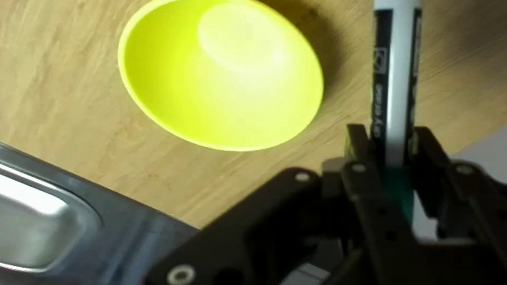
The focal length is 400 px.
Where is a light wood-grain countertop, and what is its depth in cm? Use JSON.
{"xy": [39, 27], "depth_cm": 39.4}
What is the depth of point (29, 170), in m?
0.55
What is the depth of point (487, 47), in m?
0.39
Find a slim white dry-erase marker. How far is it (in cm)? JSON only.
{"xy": [399, 54], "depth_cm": 14.0}
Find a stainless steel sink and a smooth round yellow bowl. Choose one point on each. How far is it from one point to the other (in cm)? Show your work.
Stainless steel sink: pixel (7, 228), depth ≈ 67.4 cm
Smooth round yellow bowl: pixel (176, 69), depth ≈ 37.4 cm
Offset across the image ≈ 45.1 cm
Depth offset = 67.4 - 37.4 = 30.0 cm
Distance = √(offset across the image² + depth offset²) = √(45.1² + 30.0²) = 54.2 cm
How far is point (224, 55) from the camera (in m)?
0.40
